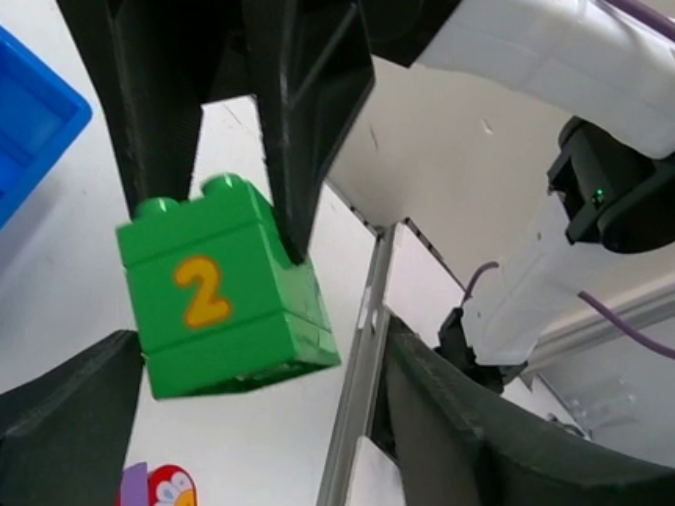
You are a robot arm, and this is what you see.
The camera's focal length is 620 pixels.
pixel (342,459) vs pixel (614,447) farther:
pixel (614,447)
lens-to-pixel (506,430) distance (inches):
3.4
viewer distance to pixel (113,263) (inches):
18.7
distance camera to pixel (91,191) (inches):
19.4
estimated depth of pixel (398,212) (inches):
37.1
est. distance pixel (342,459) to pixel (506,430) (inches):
20.1
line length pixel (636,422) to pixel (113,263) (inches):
39.7
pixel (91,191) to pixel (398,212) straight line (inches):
21.2
